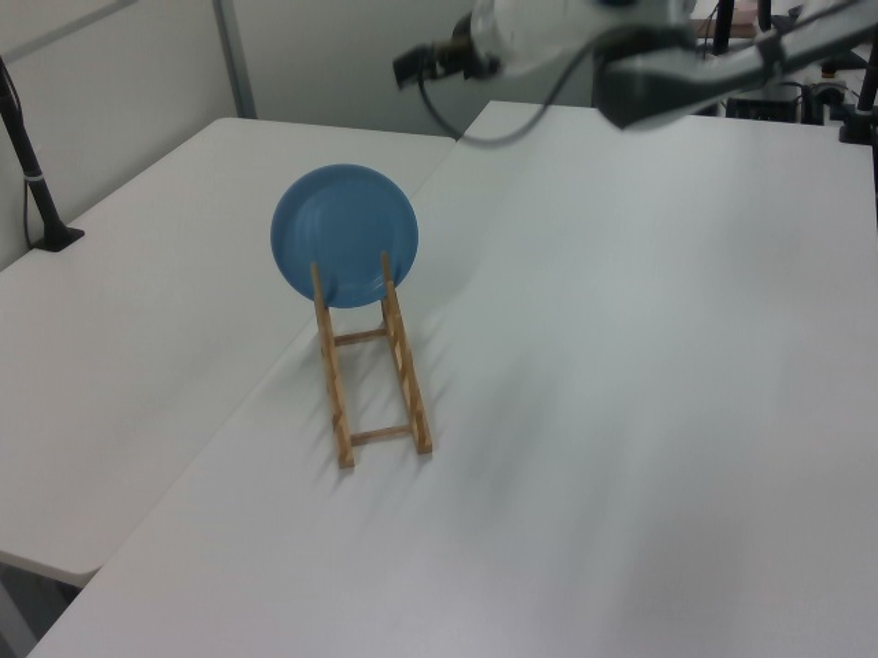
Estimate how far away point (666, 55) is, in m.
0.785
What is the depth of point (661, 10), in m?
0.779
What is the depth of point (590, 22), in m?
0.719
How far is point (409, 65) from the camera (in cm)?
91.9
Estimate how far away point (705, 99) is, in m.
0.798
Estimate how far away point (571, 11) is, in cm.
72.1
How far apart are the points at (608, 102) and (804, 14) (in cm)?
19.6
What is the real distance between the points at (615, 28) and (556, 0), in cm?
5.7
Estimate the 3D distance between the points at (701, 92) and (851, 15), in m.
0.142
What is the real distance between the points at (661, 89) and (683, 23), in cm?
6.6
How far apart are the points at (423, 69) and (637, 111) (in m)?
0.243
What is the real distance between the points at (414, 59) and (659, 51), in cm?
26.6
